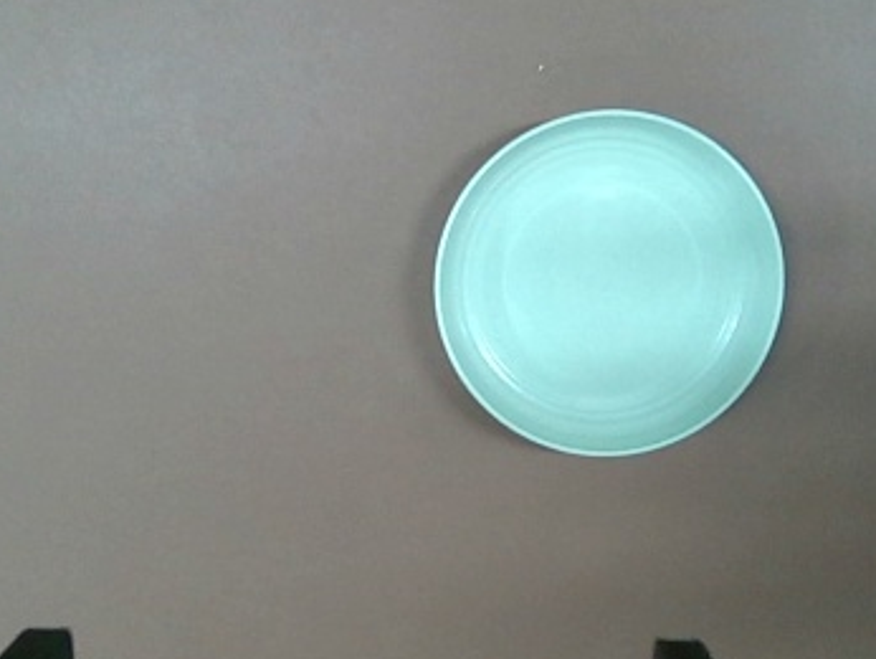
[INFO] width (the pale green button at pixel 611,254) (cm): 18.5
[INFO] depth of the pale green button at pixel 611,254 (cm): 53.8
